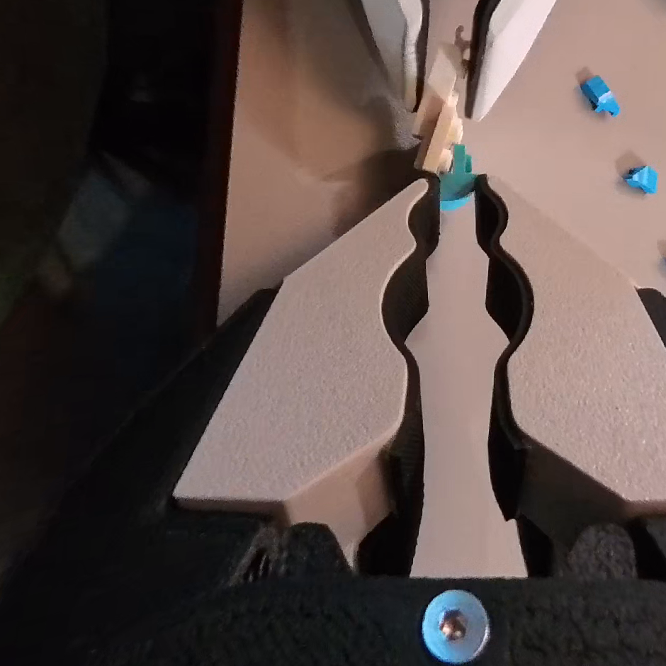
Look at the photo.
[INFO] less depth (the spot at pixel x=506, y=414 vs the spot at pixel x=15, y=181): The spot at pixel x=506, y=414.
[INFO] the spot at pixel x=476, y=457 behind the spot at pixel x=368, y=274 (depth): 6 cm.
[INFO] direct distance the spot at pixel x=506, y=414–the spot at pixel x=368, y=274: 4 cm.
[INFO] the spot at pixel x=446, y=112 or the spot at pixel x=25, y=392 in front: The spot at pixel x=446, y=112.
